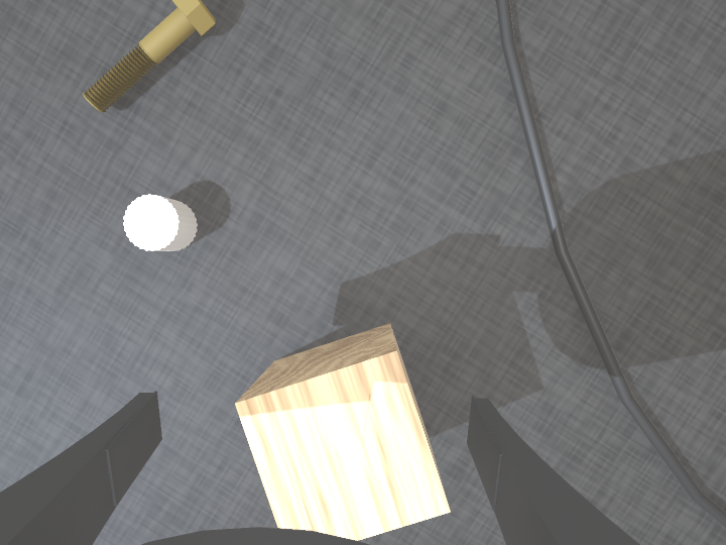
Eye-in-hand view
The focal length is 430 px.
[request] Assess if the cube at pixel <343, 439> is at a larger distance from the camera than the bolt at pixel <150, 51>. True or false?
[reply] false
[request] depth from camera for the point at <716, 468>
[reply] Measured from the camera, the point at <716, 468> is 0.183 m away.
[request] Find the distance between the point at <439, 532> and the camera.
[reply] The z-distance from the camera to the point at <439, 532> is 0.187 m.
[request] How far into the scene is the cap at pixel <159, 223>, counting from the camera?
[reply] Measured from the camera, the cap at pixel <159, 223> is 0.167 m away.
